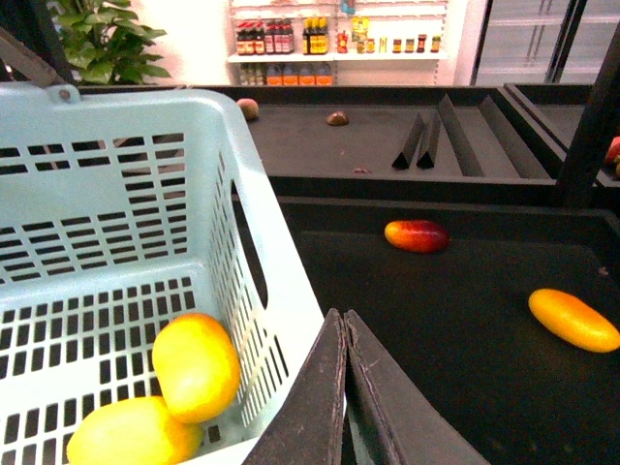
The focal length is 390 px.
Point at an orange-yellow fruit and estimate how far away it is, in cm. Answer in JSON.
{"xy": [573, 321], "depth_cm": 55.4}
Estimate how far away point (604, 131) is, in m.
0.69
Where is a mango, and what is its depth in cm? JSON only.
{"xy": [196, 364], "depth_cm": 29.4}
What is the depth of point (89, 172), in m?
0.33
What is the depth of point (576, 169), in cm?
74.0
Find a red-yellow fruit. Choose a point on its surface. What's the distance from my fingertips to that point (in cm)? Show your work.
Where the fingertips would meet: pixel (340, 323), depth ≈ 10.0 cm
Red-yellow fruit: pixel (417, 235), depth ≈ 74.7 cm
Forward = object depth - fingertip depth = 74.7 - 10.0 = 64.7 cm
Right of the fingertips ≈ 19.9 cm
Down from the fingertips ≈ -2.5 cm
Distance = √(forward² + right² + down²) = √(64.7² + 19.9² + (-2.5)²) = 67.7 cm
